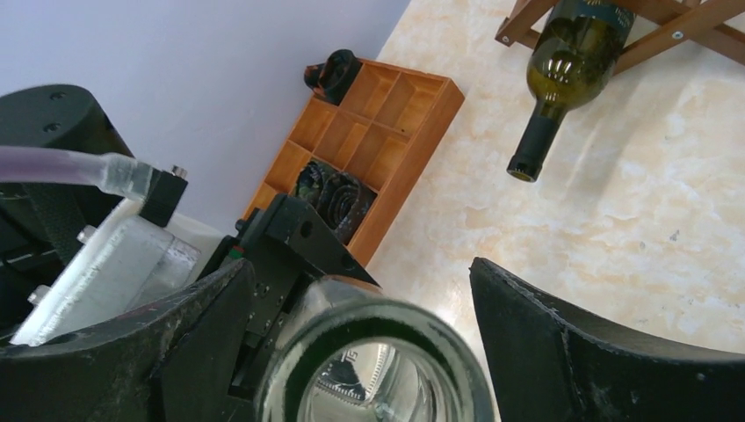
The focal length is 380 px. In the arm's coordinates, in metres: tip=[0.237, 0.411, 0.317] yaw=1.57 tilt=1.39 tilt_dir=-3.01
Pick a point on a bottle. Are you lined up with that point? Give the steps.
Bottle: pixel (578, 50)
Going straight down, the gripper lands at: (545, 349)
Error right in the image ≈ 0.102 m
Error up in the image ≈ 0.234 m
Image right, in the arm's axes = (cos(yaw), sin(yaw)) = (cos(1.57), sin(1.57)) = (0.001, 1.000)
Image up, in the arm's axes = (-sin(yaw), cos(yaw)) = (-1.000, 0.001)
Move = error right · image right + error up · image up = 0.102 · (0.001, 1.000) + 0.234 · (-1.000, 0.001) = (-0.234, 0.102) m
Target = tip + move = (0.237, 0.411) + (-0.234, 0.102) = (0.003, 0.513) m
Distance to move = √((-0.234)² + 0.102²) = 0.255 m
Lined up (within 0.02 m)? 0.255 ≥ 0.02, so no
